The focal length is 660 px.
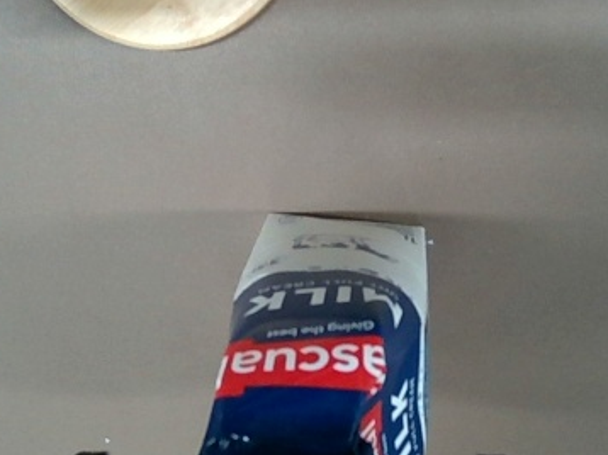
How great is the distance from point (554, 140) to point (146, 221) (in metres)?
0.195

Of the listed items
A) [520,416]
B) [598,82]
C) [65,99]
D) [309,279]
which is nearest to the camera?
[309,279]

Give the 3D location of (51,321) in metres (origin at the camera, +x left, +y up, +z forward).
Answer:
(0.131, -0.049, 0.346)

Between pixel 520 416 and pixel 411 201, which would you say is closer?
pixel 411 201

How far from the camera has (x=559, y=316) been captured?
31.5 centimetres

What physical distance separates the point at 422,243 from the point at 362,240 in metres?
0.052

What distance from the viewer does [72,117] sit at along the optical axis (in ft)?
1.031

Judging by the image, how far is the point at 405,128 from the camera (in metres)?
0.299

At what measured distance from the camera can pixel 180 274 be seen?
1.085 feet

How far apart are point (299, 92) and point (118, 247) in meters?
0.119

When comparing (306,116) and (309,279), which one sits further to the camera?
(306,116)

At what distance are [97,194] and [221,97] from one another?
78mm

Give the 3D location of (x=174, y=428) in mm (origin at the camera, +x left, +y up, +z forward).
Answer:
(70, -109, 357)

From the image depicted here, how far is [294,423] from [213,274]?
0.195 m

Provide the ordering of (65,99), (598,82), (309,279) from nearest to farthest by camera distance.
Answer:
(309,279) → (598,82) → (65,99)

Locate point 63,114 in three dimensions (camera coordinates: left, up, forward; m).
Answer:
(0.112, 0.053, 0.314)

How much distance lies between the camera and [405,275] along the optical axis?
0.776ft

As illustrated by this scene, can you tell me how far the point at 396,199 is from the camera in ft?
1.013

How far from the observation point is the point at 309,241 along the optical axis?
0.250 meters

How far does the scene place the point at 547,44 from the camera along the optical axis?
0.925ft

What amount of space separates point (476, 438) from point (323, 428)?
8.98 inches

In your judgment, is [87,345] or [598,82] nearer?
[598,82]

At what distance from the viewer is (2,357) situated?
13.98 inches
